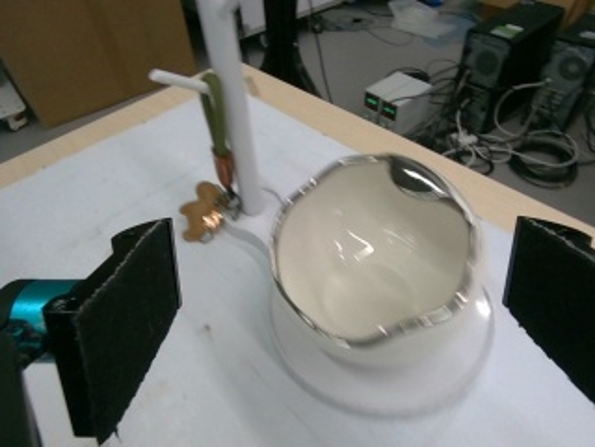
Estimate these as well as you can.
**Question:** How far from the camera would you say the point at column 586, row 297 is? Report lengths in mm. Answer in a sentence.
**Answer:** The point at column 586, row 297 appears at a camera distance of 75 mm.

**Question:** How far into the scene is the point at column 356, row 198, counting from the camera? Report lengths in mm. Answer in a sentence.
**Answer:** Looking through the camera, the point at column 356, row 198 is about 287 mm away.

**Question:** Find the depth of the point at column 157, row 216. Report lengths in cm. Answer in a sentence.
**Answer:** The point at column 157, row 216 is at a depth of 39.9 cm.

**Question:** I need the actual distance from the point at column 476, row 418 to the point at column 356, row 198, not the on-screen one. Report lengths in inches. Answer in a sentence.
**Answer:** In the real scene, the point at column 476, row 418 and the point at column 356, row 198 are separated by 6.4 in, point to point.

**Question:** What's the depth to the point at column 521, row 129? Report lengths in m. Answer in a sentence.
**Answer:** The camera is separated from the point at column 521, row 129 by 1.552 m.

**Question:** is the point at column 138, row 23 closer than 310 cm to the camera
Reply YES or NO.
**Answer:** YES

